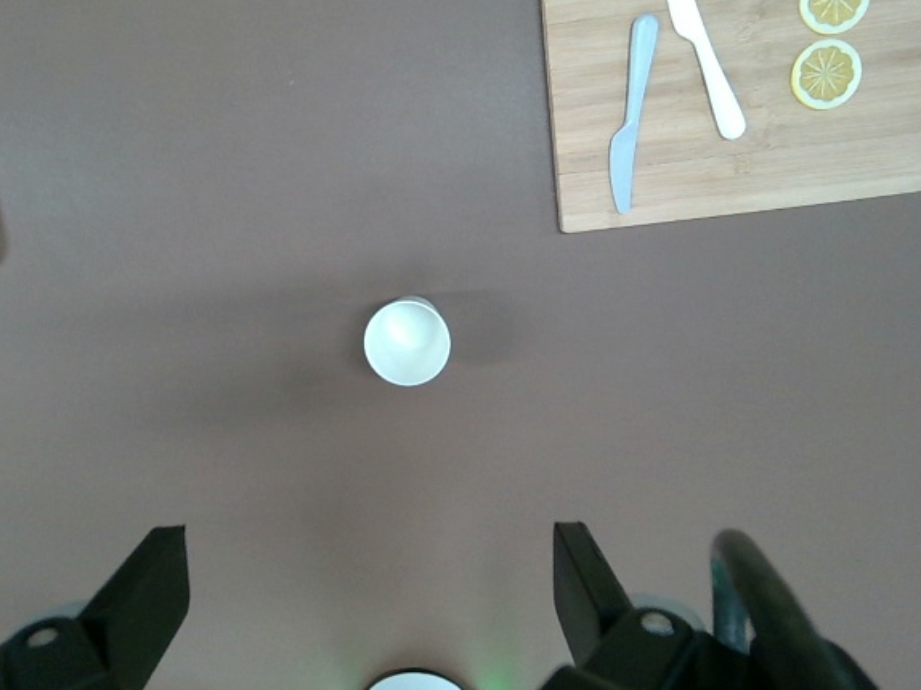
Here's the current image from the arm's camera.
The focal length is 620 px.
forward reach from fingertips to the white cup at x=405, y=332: 42 centimetres
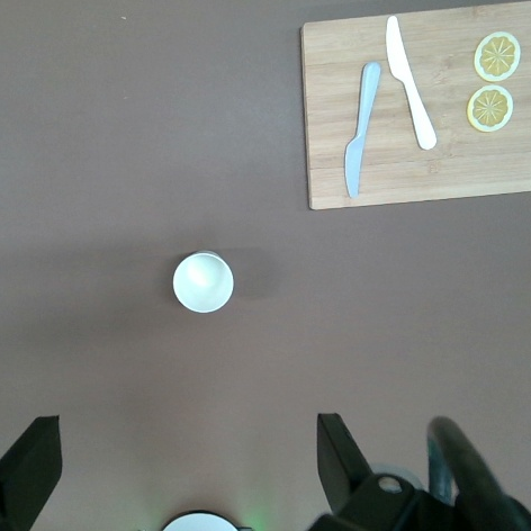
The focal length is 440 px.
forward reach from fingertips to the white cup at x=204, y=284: 42 centimetres
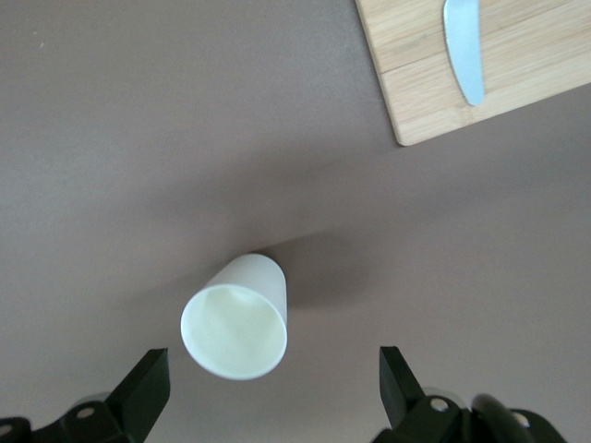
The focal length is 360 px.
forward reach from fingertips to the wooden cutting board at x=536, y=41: 10 centimetres
